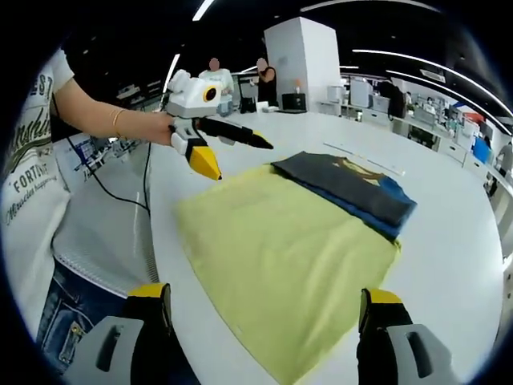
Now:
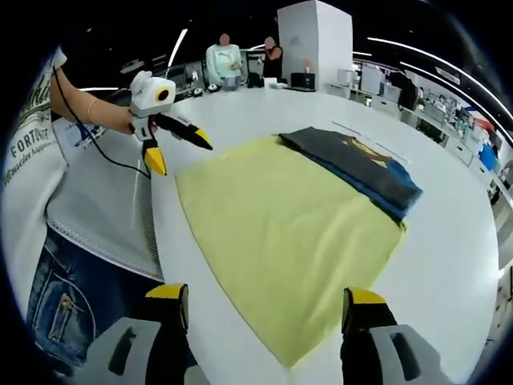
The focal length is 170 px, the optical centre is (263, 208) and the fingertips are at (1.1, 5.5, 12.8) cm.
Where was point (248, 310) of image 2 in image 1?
[246, 336]
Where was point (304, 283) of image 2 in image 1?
[299, 309]
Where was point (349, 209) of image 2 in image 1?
[342, 233]
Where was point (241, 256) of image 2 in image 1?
[238, 285]
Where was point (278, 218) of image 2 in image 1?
[274, 246]
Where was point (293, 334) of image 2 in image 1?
[291, 357]
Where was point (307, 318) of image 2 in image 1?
[303, 341]
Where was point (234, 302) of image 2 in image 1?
[233, 329]
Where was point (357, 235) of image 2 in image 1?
[351, 258]
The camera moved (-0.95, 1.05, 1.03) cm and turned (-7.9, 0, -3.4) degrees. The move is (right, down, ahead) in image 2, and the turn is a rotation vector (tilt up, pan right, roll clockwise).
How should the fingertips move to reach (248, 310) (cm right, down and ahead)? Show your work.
Same point in image 1: (246, 336)
Lens distortion: too large to triangulate
Estimated depth ≈ 14.7 cm
Right of the camera ≈ -1.6 cm
Down from the camera ≈ 10.1 cm
From the fingertips = (right, down, depth) − fingertips = (-1.6, 10.1, 14.7) − (1.1, 5.5, 12.8) = (-2.7, 4.6, 1.9) cm
Would closing now pinch that exact spot? no
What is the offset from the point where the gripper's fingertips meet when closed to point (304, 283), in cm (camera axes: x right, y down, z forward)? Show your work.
Same point in image 1: (299, 309)
Lens distortion: large, but it has little effect on this depth
With the camera's turn undone = (299, 309) rotated by (7.9, 0, 3.4) degrees = (292, 281)
Disparity in x = 292 − 304 = -12 px
Pixels from centre = 292 − 263 = 29 px
Depth = (focal length × move right − pixels from centre × move ahead) ÷ disparity = (170 × (-0.95) − 29 × 1.03) ÷ (-12) = (-161.5 − 29.87) ÷ (-12) = -191.37 ÷ (-12) = 15.9 cm
Right of the camera ≈ 4.2 cm
Down from the camera ≈ 7.7 cm
From the fingertips = (right, down, depth) − fingertips = (4.2, 7.7, 15.9) − (1.1, 5.5, 12.8) = (3.1, 2.2, 3.1) cm
Would closing now pinch that exact spot? no
